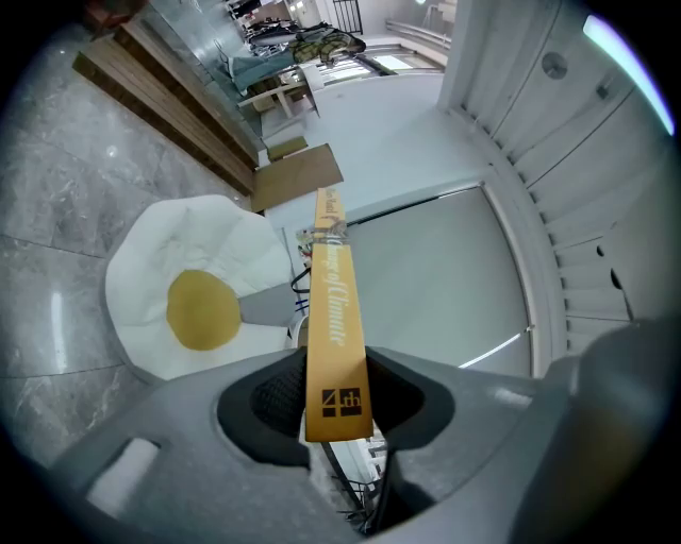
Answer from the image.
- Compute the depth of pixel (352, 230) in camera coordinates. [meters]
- Approximately 1.615 meters
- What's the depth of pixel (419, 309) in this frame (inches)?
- Approximately 49.4 inches
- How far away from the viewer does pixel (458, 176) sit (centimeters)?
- Approximately 155.6 centimeters
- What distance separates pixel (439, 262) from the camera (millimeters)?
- Approximately 1316 millimeters
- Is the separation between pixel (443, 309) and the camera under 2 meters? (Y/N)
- Y
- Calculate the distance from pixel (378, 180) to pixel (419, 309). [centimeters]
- Approximately 139.5 centimeters
